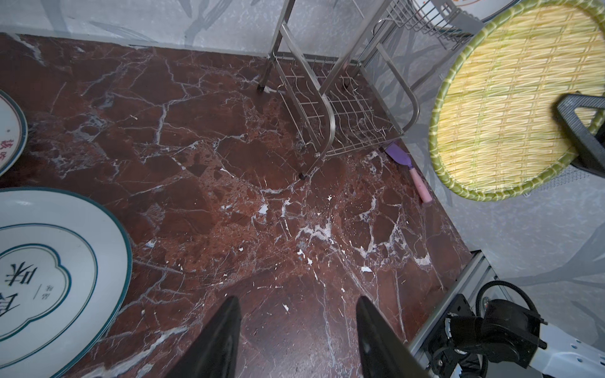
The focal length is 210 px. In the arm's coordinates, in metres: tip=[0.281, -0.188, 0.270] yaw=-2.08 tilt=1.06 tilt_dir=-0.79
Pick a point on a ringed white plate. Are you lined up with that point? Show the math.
Ringed white plate: pixel (66, 254)
Where the gripper would land if it went straight down: (217, 318)
Gap right in the picture ≈ -0.184 m
Gap up in the picture ≈ 0.062 m
Picture right, in the arm's axes = (cos(yaw), sin(yaw)) = (cos(-2.08), sin(-2.08)) = (-0.487, -0.873)
Picture up, in the arm's axes = (-sin(yaw), cos(yaw)) = (0.873, -0.487)
Move = gap right × picture right + gap up × picture up = -0.184 × (-0.487, -0.873) + 0.062 × (0.873, -0.487) = (0.144, 0.130) m
New position = tip + move = (0.281, -0.188) + (0.144, 0.130) = (0.425, -0.058) m
Distance to move = √(0.144² + 0.130²) = 0.194 m
Lined up (within 0.02 m)? 0.194 ≥ 0.02, so no
